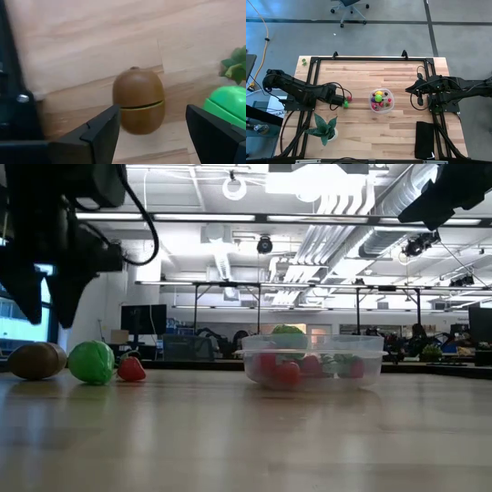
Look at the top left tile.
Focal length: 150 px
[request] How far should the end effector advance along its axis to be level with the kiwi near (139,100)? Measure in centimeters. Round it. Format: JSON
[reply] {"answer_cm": 3}
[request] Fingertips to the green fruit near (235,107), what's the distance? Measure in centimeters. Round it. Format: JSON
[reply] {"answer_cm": 7}
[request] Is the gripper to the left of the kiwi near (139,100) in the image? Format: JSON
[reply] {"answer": false}
